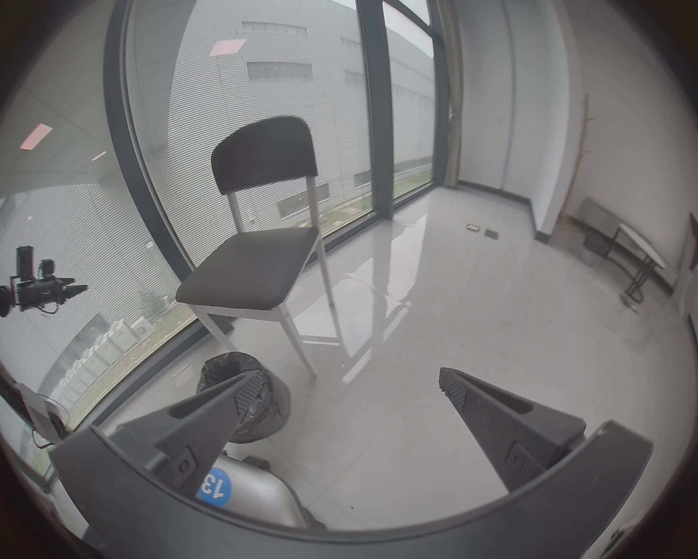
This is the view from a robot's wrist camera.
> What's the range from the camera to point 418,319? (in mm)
Roughly 787 millimeters.
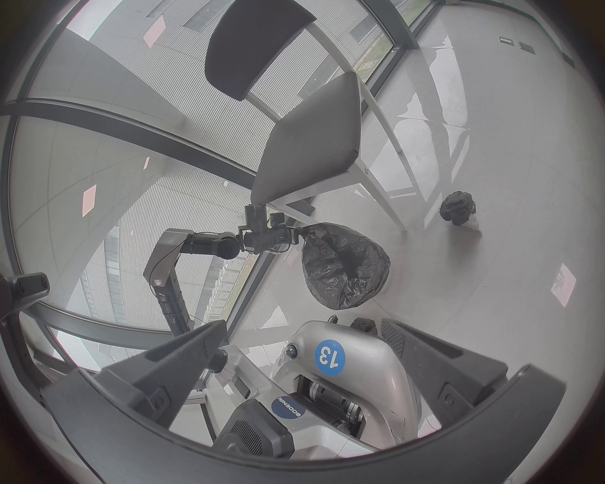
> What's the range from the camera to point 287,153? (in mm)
Roughly 393 millimeters.
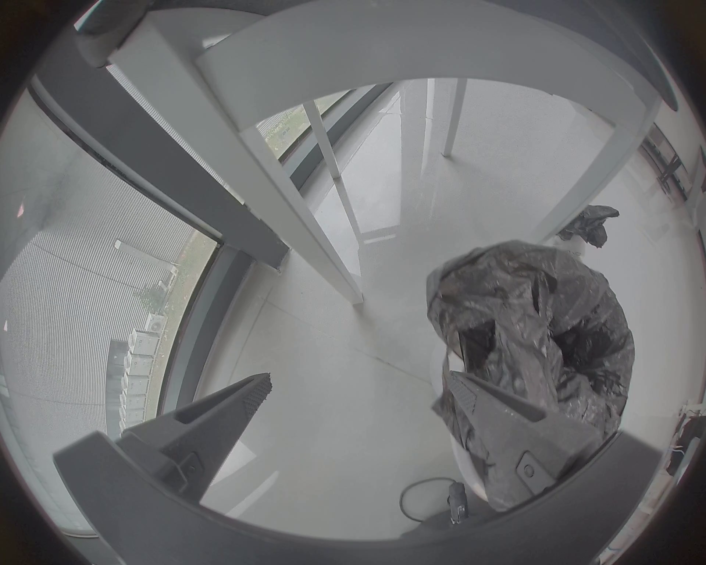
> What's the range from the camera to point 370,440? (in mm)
Roughly 306 millimeters.
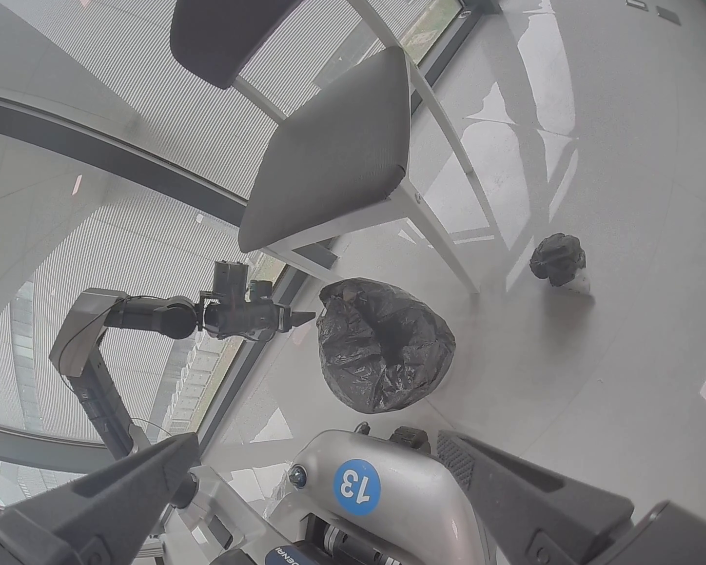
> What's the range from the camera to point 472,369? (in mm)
Roughly 534 millimeters.
